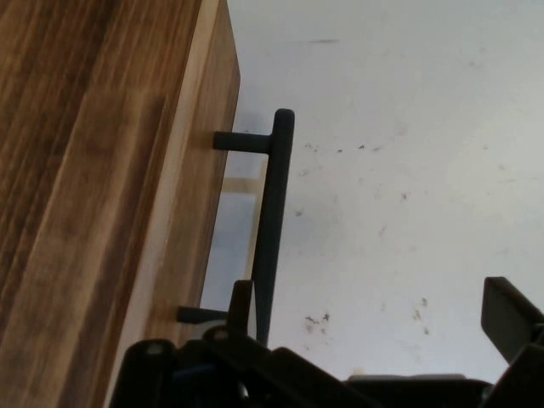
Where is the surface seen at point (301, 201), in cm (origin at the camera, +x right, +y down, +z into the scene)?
(2.3, -0.1, 41.6)

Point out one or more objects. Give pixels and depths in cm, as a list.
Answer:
- handle (269, 229): 33.3 cm

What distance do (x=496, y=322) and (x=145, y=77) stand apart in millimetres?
233

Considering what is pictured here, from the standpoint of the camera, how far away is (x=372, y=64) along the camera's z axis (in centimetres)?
47.4

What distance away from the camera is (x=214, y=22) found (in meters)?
0.348

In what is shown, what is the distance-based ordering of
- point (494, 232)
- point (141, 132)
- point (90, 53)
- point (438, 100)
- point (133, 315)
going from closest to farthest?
point (133, 315)
point (141, 132)
point (90, 53)
point (494, 232)
point (438, 100)

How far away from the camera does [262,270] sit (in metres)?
0.320

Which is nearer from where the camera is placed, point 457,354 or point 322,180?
point 457,354

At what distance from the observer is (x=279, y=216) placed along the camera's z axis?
339 millimetres

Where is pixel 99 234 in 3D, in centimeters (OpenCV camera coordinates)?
(-8.8, 1.6, 26.2)

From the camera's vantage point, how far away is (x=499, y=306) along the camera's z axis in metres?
0.157

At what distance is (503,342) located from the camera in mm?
156

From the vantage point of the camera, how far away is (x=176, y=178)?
0.294m

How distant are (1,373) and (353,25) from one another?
16.32 inches

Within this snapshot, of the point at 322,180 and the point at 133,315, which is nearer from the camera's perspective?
the point at 133,315

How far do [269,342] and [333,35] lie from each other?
0.296m

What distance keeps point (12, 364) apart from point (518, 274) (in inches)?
12.91

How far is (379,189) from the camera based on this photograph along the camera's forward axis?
41.5 cm
